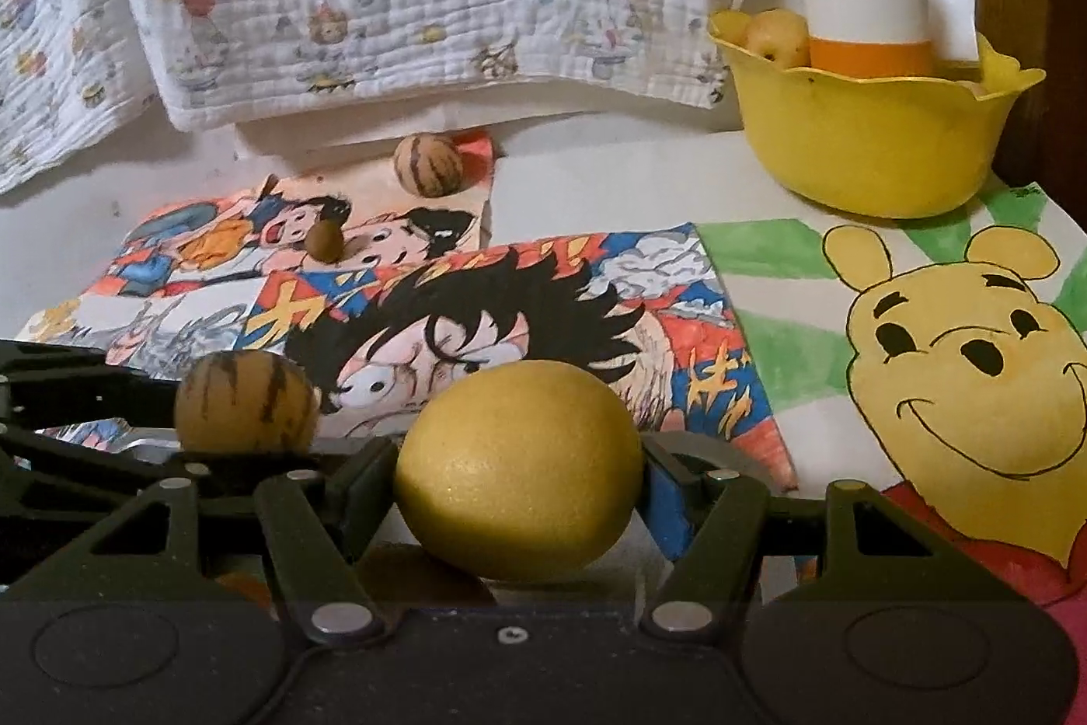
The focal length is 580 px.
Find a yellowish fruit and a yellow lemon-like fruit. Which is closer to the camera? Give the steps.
Yellowish fruit: pixel (775, 34), depth ≈ 30.6 cm
Yellow lemon-like fruit: pixel (519, 478), depth ≈ 11.1 cm
Depths: 11.1 < 30.6
Closer: yellow lemon-like fruit
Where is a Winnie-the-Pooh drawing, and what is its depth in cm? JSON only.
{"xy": [973, 364], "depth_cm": 19.6}
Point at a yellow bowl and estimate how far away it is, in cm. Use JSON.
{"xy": [864, 148], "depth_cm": 25.0}
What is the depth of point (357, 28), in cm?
37.8
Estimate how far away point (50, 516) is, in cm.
8.9
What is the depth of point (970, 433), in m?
0.171
